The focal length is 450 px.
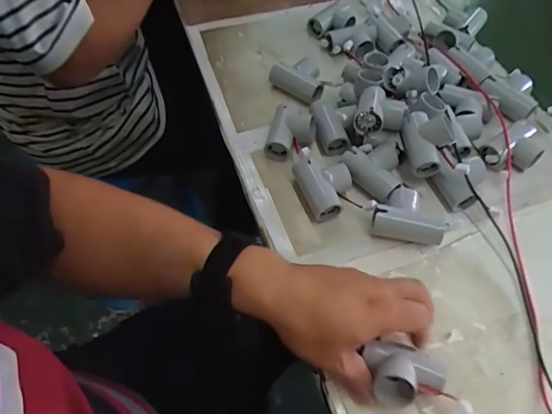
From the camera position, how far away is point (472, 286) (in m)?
0.470

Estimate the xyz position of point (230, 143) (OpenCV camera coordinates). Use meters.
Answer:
(-0.060, -0.084, 0.591)

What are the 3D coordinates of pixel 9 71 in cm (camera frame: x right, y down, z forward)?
(-40.4, -20.6, 67.7)

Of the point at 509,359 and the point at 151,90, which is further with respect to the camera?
the point at 151,90

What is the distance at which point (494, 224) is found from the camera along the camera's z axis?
0.513 meters

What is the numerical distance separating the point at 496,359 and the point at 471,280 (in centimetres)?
8.4

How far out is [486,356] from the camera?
0.423 meters

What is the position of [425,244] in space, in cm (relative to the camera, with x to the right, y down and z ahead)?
(16.5, 4.1, 49.2)

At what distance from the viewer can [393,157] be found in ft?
1.811

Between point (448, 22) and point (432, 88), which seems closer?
point (432, 88)

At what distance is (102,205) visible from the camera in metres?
0.399

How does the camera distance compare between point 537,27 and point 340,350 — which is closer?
point 340,350

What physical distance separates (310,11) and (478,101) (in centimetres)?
33.0

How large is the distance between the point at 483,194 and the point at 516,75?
214mm

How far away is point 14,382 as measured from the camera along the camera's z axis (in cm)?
24.9

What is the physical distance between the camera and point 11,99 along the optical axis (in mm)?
728

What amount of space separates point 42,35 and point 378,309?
19.78 inches

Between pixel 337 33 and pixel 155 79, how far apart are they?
38.0 cm

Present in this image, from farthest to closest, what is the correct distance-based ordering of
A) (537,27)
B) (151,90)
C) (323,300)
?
(537,27) > (151,90) > (323,300)

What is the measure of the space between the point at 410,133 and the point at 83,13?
45.3cm

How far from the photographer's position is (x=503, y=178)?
1.766 ft

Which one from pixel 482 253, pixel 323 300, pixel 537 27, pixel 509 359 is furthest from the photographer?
pixel 537 27

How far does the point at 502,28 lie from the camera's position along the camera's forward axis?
1.309 meters
